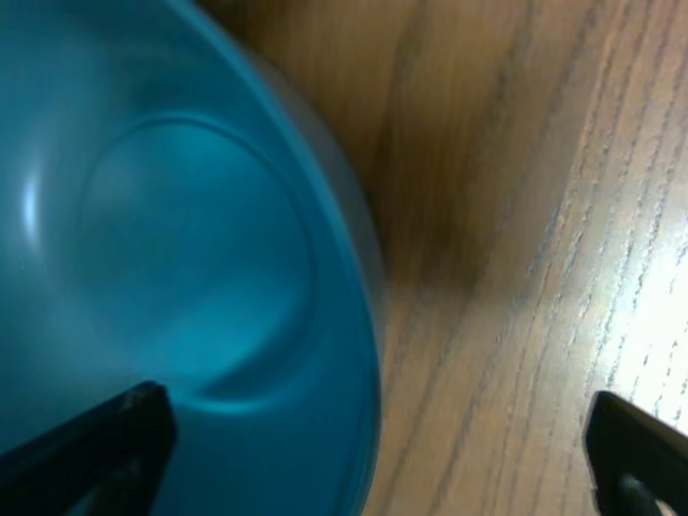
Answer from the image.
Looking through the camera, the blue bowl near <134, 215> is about 15.3 centimetres away.
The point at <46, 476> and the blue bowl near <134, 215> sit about 10.2 centimetres from each other.
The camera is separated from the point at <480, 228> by 12.9 centimetres.
